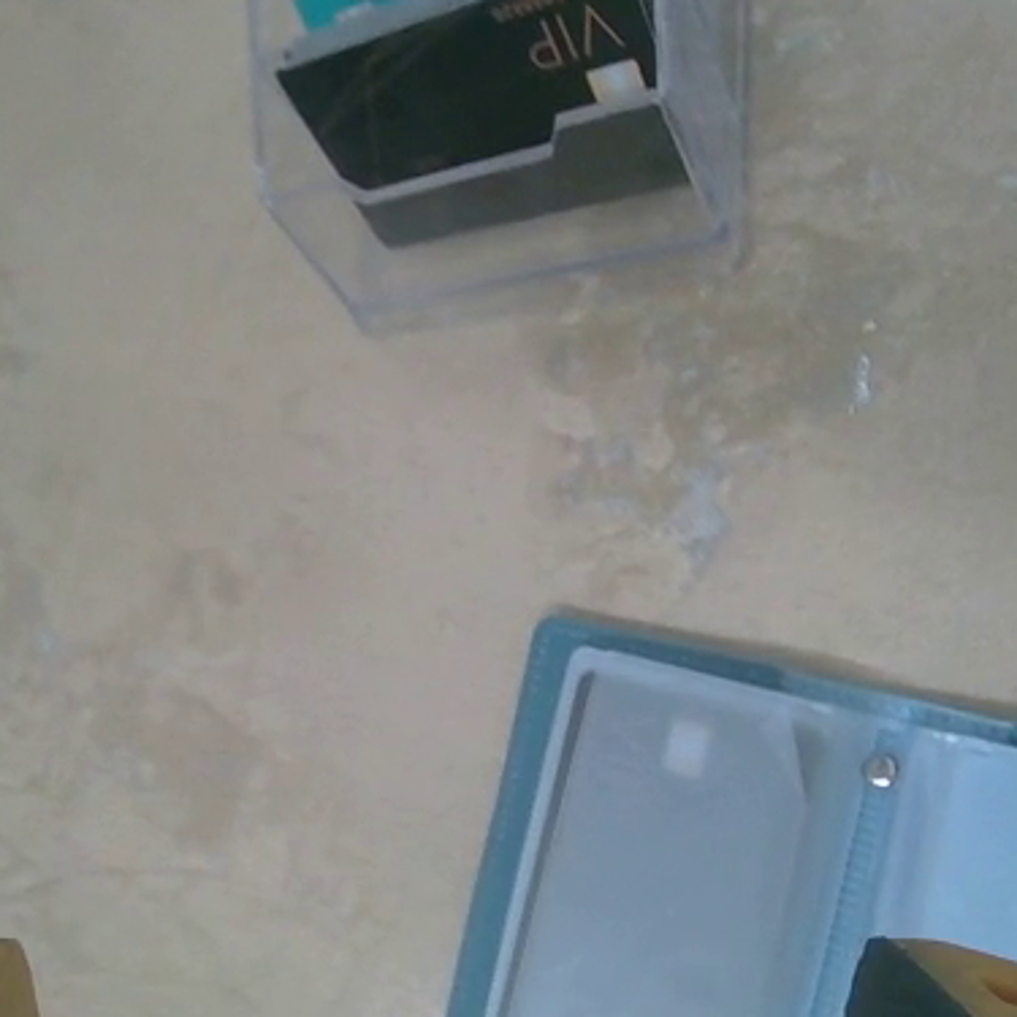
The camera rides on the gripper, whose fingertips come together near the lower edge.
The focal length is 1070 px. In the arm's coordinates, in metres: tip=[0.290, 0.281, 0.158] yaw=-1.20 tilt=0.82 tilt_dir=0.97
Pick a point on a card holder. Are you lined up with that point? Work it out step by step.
Card holder: pixel (720, 817)
Going straight down, the gripper lands at: (813, 883)
Error right in the image ≈ -0.017 m
Error up in the image ≈ 0.013 m
Image right, in the arm's axes = (cos(yaw), sin(yaw)) = (cos(-1.20), sin(-1.20)) = (0.362, -0.932)
Image up, in the arm's axes = (-sin(yaw), cos(yaw)) = (0.932, 0.362)
Move = error right × image right + error up × image up = -0.017 × (0.362, -0.932) + 0.013 × (0.932, 0.362) = (0.006, 0.021) m
New position = tip + move = (0.290, 0.281) + (0.006, 0.021) = (0.296, 0.302) m
Distance to move = √(0.006² + 0.021²) = 0.022 m
Lined up (within 0.02 m)? 0.022 ≥ 0.02, so no
